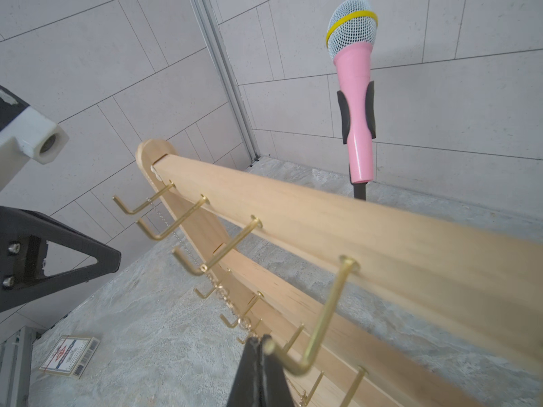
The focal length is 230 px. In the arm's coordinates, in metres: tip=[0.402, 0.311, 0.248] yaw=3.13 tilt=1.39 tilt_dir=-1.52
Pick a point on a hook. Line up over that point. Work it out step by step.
Hook: at (160, 192)
Going straight down, the gripper lands: below the picture
Gap right in the picture ≈ -0.054 m
Gap up in the picture ≈ 0.078 m
Picture right, in the arm's axes = (cos(yaw), sin(yaw)) = (cos(3.13), sin(3.13)) = (-1.000, 0.012)
Picture up, in the arm's axes = (-sin(yaw), cos(yaw)) = (-0.012, -1.000)
Move = gap right · picture right + gap up · picture up = -0.054 · (-1.000, 0.012) + 0.078 · (-0.012, -1.000) = (0.053, -0.079) m
Goal = tip + move = (0.402, 0.311) + (0.053, -0.079) = (0.455, 0.232) m
Length of the move = √(0.053² + (-0.079)²) = 0.095 m
Lined up before the move (within 0.02 m)? 0.095 ≥ 0.02, so no
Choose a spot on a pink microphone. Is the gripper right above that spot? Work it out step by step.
Pink microphone: at (354, 21)
Going straight down, the gripper lands: below the picture
Gap right in the picture ≈ 0.122 m
Gap up in the picture ≈ 0.247 m
Picture right, in the arm's axes = (cos(yaw), sin(yaw)) = (cos(3.13), sin(3.13)) = (-1.000, 0.012)
Picture up, in the arm's axes = (-sin(yaw), cos(yaw)) = (-0.012, -1.000)
Move = gap right · picture right + gap up · picture up = 0.122 · (-1.000, 0.012) + 0.247 · (-0.012, -1.000) = (-0.125, -0.246) m
Goal = tip + move = (0.402, 0.311) + (-0.125, -0.246) = (0.277, 0.065) m
Length of the move = √((-0.125)² + (-0.246)²) = 0.276 m
Lined up (within 0.02 m)? 0.276 ≥ 0.02, so no
